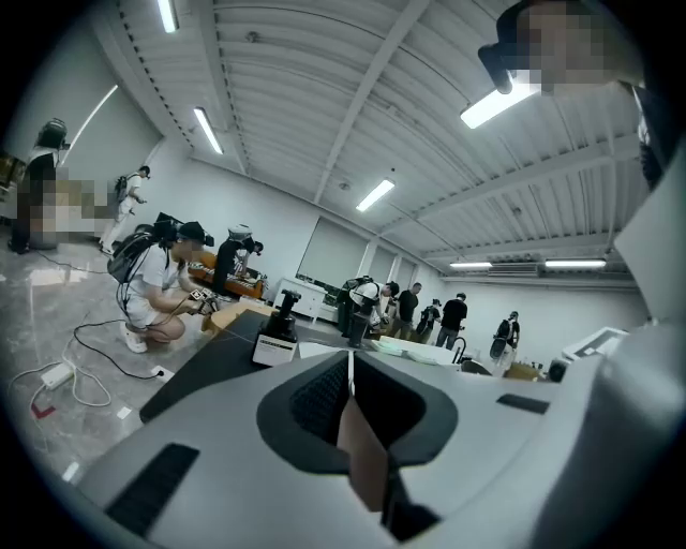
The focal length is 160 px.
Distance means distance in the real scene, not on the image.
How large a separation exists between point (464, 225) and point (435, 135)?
1988mm

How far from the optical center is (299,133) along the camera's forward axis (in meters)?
1.943

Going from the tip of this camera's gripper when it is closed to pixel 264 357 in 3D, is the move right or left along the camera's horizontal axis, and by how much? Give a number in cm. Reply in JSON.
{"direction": "left", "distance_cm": 14.3}

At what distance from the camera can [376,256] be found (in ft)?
15.056

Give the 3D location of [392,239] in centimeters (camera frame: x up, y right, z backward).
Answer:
(99.5, 138.1, -455.3)

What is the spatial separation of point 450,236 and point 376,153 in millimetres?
2507

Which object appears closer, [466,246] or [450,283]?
[466,246]

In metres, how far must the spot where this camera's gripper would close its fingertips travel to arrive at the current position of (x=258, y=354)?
0.212

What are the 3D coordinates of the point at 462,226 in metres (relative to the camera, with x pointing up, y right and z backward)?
(0.946, 2.350, -2.775)

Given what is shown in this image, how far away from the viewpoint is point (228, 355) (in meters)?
0.228

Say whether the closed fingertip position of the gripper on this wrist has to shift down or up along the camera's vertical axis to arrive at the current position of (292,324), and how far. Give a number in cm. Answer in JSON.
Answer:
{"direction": "down", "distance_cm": 3.8}

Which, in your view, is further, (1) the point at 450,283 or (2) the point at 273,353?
(1) the point at 450,283

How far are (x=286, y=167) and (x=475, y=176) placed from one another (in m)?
3.322

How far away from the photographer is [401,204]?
2.961 metres

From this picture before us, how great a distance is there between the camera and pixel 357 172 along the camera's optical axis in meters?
2.505

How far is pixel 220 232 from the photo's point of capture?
315.5 cm

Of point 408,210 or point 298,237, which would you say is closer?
point 408,210

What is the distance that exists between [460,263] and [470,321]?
1665 mm

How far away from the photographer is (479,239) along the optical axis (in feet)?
9.468

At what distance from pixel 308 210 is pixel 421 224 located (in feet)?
8.958

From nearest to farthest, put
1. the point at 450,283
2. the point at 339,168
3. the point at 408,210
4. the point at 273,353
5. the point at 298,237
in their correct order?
the point at 273,353 < the point at 339,168 < the point at 408,210 < the point at 298,237 < the point at 450,283

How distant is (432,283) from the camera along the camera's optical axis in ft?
15.826

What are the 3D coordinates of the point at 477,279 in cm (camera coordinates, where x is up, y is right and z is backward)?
(-15.3, 366.2, -376.6)

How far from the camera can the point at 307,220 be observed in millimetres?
3922

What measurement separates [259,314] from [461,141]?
2414mm

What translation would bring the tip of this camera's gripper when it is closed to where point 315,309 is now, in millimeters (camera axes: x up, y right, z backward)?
(-739, -667, -3412)

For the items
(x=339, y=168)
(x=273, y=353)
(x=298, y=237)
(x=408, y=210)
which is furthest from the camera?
(x=298, y=237)
